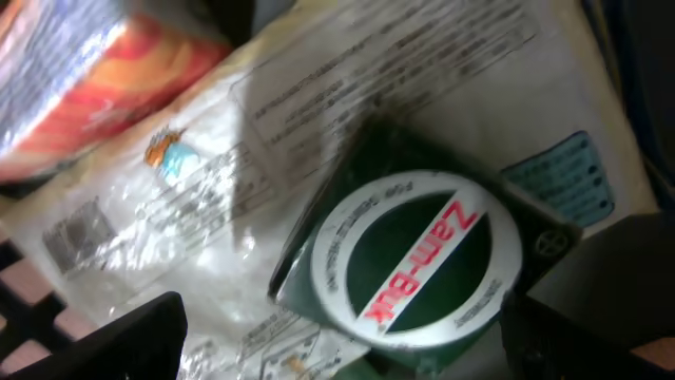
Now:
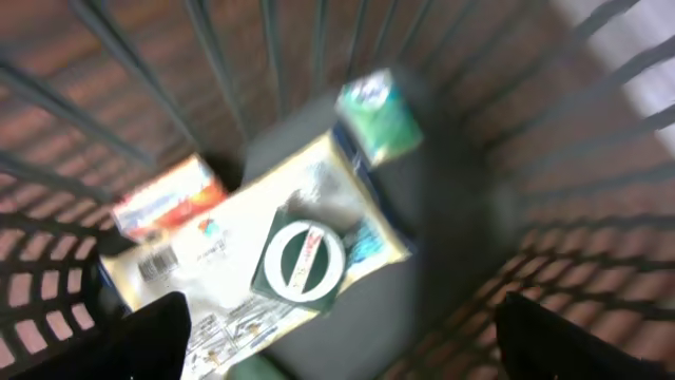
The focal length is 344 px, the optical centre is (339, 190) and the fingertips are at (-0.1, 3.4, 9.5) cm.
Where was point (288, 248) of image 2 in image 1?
[371, 236]
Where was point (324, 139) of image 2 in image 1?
out of view
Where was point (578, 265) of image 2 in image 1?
out of view
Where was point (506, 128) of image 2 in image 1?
out of view
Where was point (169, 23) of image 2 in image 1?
out of view
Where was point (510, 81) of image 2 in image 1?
out of view
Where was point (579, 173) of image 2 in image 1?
out of view
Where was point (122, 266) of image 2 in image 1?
[16, 235]
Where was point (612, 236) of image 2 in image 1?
out of view
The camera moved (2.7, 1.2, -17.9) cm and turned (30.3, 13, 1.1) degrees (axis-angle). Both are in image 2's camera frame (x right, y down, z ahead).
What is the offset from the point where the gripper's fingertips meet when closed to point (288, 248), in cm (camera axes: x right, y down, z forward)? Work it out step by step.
Same point in image 1: (371, 236)
Lens distortion: small
With the camera's turn undone = (371, 236) rotated by (-30.3, -13, -1.1) degrees = (292, 460)
Parallax in y = 460 - 248 = 212 px
Pixels from centre = 460 - 190 = 270 px
Depth = (focal length · move down - pixels from centre · move ahead) / parallax = (344 · 1.2 - 270 · (-17.9)) / 212 = (412.8 - (-4833)) / 212 = 5245.8 / 212 = 24.7 cm
Right of the camera = (x - centre x) · depth / focal length = (288 - 339) · 24.7 / 344 = -3.7 cm
Down from the camera = (y - centre y) · depth / focal length = (248 - 190) · 24.7 / 344 = 4.2 cm
From the fingertips = (right, down, depth) - fingertips = (-3.7, 4.2, 24.7) - (-0.1, 3.4, 9.5) = (-3.6, 0.8, 15.2) cm
Between the fingers? no
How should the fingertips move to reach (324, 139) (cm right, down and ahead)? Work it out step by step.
Same point in image 1: out of view, so can't triangulate
Depth by eye ≈ 31.1 cm
Right of the camera = (x - centre x) · depth / focal length = (324 - 339) · 31.1 / 344 = -1.4 cm
Down from the camera = (y - centre y) · depth / focal length = (139 - 190) · 31.1 / 344 = -4.6 cm
From the fingertips = (right, down, depth) - fingertips = (-1.4, -4.6, 31.1) - (-0.1, 3.4, 9.5) = (-1.3, -8.0, 21.6) cm
Between the fingers? no
